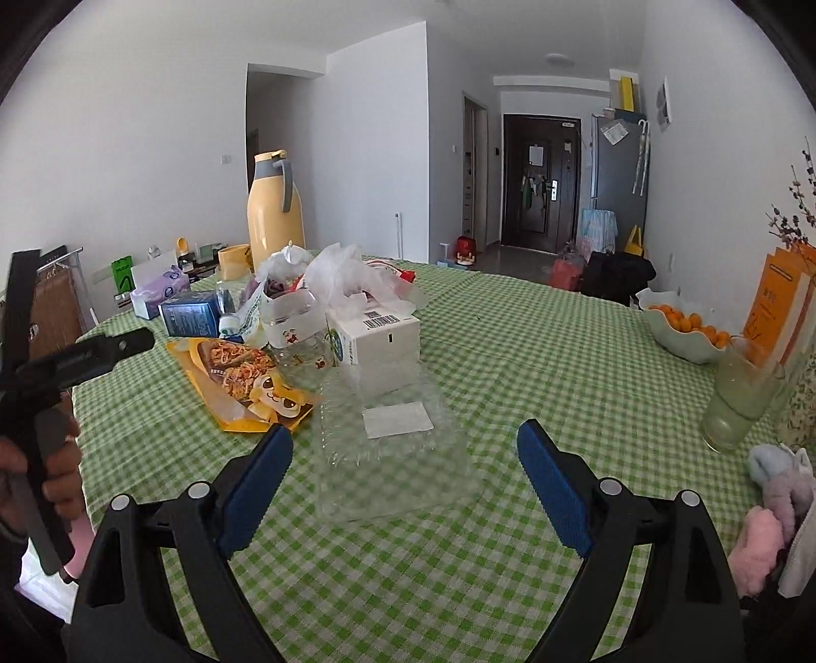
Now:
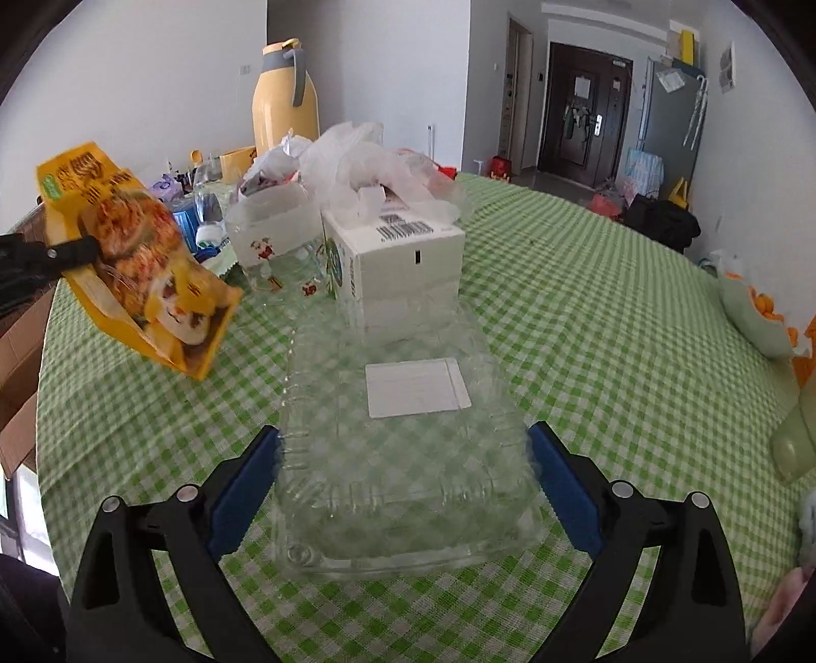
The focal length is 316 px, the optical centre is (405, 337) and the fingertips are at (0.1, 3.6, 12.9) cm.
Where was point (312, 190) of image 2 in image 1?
[318, 295]
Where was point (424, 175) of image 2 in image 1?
[391, 281]
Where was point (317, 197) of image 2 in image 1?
[321, 300]
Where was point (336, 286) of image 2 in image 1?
[338, 361]
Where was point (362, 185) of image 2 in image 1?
[351, 292]
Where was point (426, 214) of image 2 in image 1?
[393, 310]
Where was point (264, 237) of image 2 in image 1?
[291, 329]
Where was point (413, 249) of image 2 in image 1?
[387, 333]
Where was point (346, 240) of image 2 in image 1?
[345, 330]
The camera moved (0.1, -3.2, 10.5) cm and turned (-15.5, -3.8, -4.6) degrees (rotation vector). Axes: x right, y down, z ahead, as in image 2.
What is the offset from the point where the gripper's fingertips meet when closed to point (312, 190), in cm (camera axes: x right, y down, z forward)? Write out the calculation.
Match in image 1: (318, 295)
Lens distortion: too large to triangulate
Depth by eye: about 20.0 cm
Right of the camera: about -6.6 cm
Down from the camera: about -10.5 cm
From the fingertips = (right, down, depth) - fingertips = (-6.6, -10.5, 20.0) - (0.1, 3.6, 12.9) = (-6.7, -14.1, 7.1) cm
If I closed now, would that point be between the fingertips? no
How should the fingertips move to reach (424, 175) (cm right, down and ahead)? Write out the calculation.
Match in image 1: (391, 281)
Lens distortion: too large to triangulate
Depth by eye: about 20.8 cm
Right of the camera: about 1.3 cm
Down from the camera: about -11.8 cm
From the fingertips = (right, down, depth) - fingertips = (1.3, -11.8, 20.8) - (0.1, 3.6, 12.9) = (1.2, -15.4, 7.9) cm
If I closed now, would that point be between the fingertips? no
